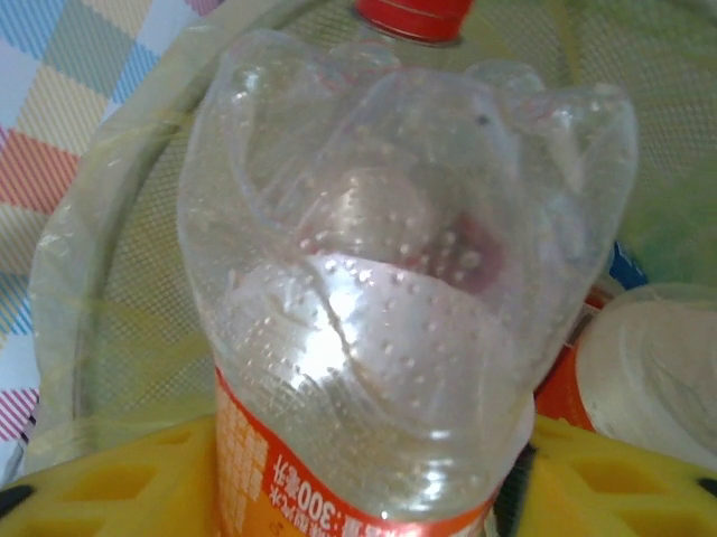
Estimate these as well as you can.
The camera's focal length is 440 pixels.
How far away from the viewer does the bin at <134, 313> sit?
206 mm from the camera.
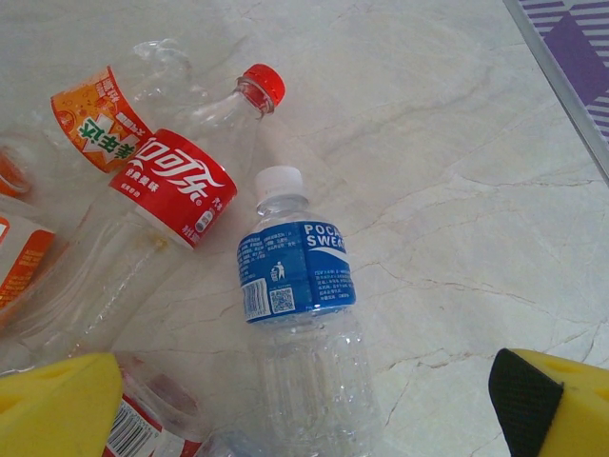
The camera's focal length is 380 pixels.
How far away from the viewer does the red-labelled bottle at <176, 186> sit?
204 mm from the camera.
